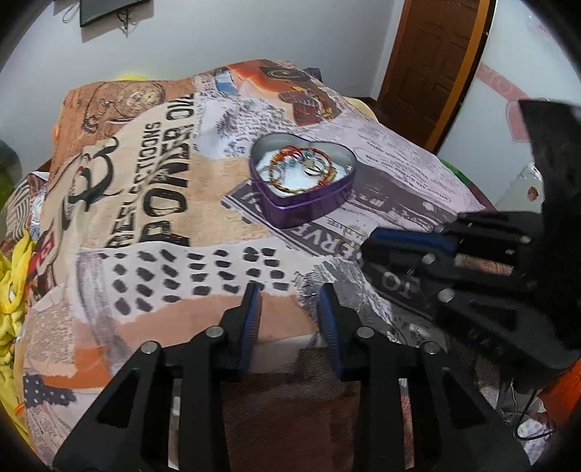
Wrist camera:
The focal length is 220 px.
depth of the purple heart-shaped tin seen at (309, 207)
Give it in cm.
17.3
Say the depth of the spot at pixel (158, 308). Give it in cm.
10.5
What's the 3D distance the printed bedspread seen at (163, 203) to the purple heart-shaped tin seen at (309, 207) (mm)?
119
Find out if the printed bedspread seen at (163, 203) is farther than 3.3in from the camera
Yes
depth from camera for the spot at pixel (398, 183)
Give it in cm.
22.0
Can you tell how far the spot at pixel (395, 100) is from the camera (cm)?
162.0
